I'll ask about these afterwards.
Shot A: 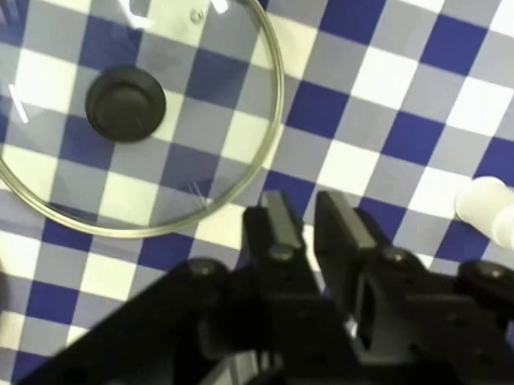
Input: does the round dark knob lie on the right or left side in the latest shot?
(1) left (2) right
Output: (1)
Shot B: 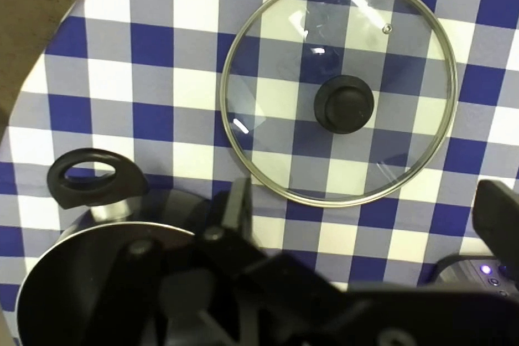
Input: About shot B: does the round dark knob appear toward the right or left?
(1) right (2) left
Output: (1)
